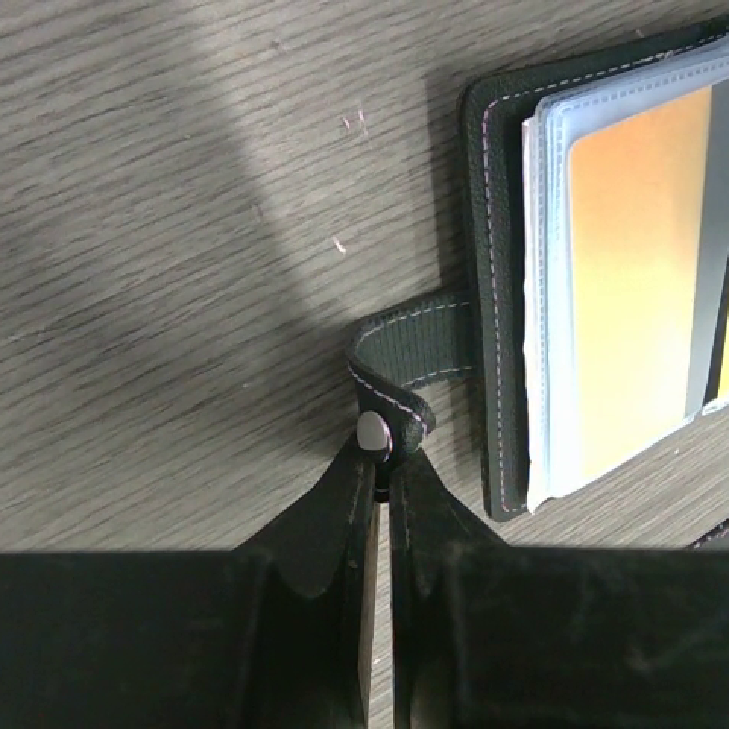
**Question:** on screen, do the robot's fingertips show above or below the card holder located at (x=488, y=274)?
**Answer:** Below.

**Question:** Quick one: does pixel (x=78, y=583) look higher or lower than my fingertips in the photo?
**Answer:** Lower.

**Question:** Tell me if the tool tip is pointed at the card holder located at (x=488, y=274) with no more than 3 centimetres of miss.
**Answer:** No.

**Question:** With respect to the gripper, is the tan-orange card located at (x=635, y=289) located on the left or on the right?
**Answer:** Right.

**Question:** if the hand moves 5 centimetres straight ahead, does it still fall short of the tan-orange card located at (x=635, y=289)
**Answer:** No.

